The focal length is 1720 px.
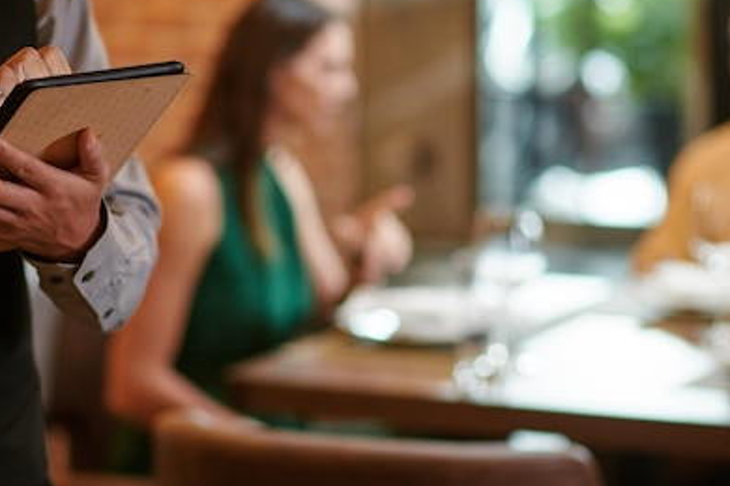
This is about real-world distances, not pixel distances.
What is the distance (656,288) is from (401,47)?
2360 millimetres

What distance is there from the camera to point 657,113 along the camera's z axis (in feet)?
18.4

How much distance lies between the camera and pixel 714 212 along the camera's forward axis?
3177 mm

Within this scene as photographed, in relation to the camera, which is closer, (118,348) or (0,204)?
(0,204)

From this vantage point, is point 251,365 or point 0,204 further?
point 251,365

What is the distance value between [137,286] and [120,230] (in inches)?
2.0

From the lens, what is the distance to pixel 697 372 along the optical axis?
9.69 feet

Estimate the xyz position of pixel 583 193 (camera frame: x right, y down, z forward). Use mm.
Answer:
(726, -165, 5732)

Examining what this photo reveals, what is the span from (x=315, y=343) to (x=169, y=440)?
94 centimetres

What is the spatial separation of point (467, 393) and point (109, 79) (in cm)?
169

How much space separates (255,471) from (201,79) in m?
2.51

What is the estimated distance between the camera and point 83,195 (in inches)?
50.2

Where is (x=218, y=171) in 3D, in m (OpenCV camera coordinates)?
(-0.27, -0.13, 3.22)

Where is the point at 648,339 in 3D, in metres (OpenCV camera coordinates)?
(0.53, 0.18, 3.23)

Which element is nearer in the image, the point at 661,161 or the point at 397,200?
the point at 397,200

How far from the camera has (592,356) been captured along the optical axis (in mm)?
3106

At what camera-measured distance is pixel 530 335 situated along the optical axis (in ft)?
10.8

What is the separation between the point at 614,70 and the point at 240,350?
2.74 meters

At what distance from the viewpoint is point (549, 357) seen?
122 inches

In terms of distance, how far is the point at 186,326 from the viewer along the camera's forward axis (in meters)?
3.21

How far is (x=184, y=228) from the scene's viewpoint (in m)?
3.12

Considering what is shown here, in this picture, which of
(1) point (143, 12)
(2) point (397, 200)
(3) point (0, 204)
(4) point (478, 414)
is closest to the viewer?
(3) point (0, 204)

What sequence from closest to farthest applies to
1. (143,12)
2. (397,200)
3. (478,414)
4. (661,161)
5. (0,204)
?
(0,204), (478,414), (397,200), (143,12), (661,161)
